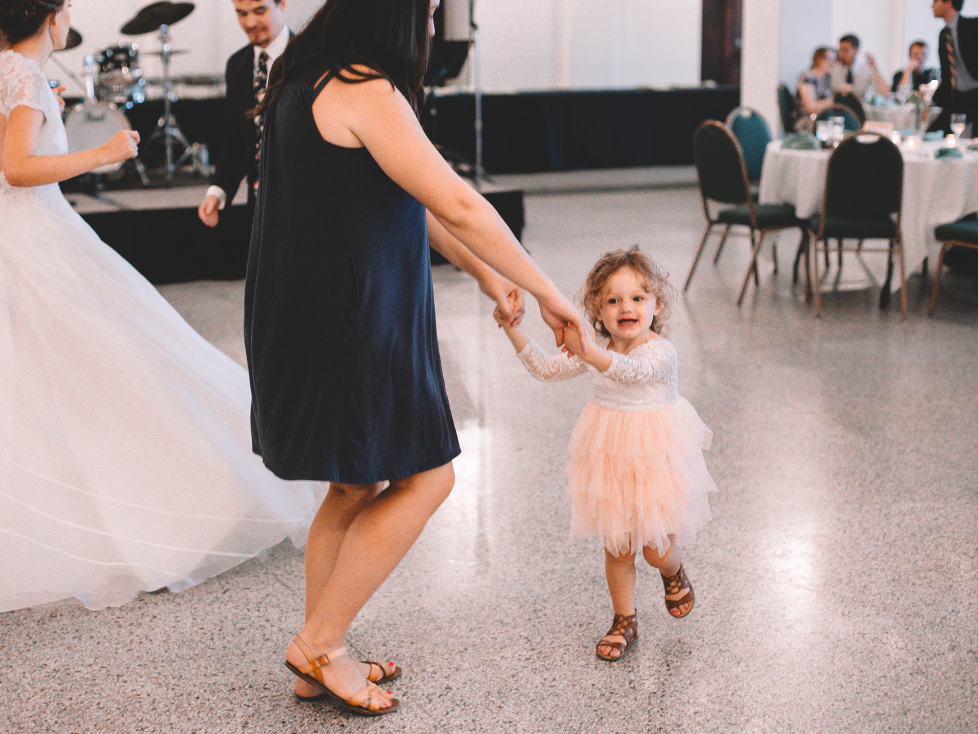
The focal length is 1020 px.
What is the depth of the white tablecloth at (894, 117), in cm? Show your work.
Endpoints: (865, 117), (916, 117)
Physical span: about 34.7 cm
Span in the image = 916 - 865 = 51 px
Depth = focal length * physical span / span in the image = 1020 * 34.7 / 51 = 694.0 cm
